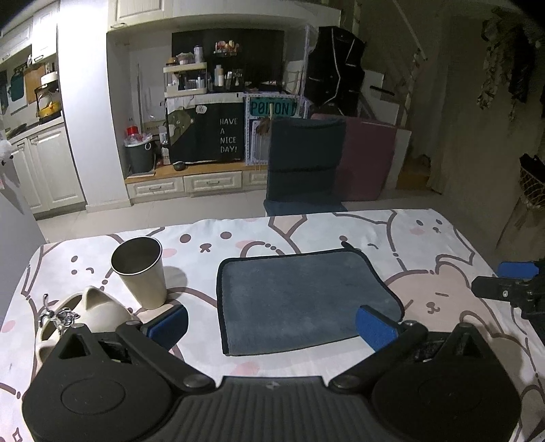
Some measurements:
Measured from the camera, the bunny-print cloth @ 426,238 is 58.4 cm away.
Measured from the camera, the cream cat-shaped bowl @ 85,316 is 24.9 cm away.
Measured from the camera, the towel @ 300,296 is 41.8 cm away.
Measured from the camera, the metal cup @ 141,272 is 31.5 cm away.
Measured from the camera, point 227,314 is 37.4 cm away.
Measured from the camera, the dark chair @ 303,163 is 116.4 cm away.
